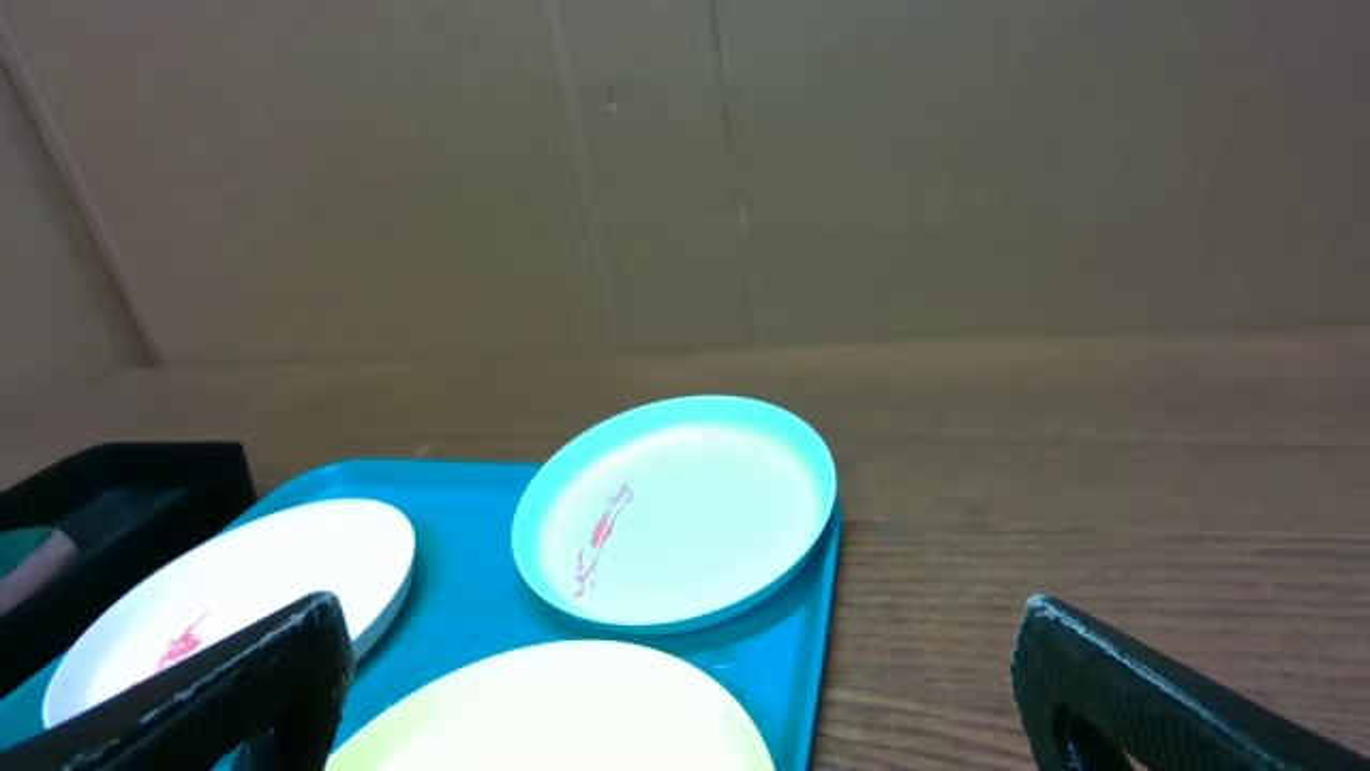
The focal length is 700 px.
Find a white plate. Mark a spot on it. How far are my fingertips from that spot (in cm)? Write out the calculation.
Where the fingertips would meet: at (677, 638), depth ≈ 9.5 cm
White plate: at (330, 545), depth ≈ 44.1 cm
Forward = object depth − fingertip depth = 44.1 − 9.5 = 34.6 cm
Right of the fingertips ≈ -22.2 cm
Down from the fingertips ≈ 6.9 cm
Total distance = √(forward² + right² + down²) = √(34.6² + (-22.2)² + 6.9²) = 41.7 cm
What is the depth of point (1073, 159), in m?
0.510
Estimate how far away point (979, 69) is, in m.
0.503
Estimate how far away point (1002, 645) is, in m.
0.304
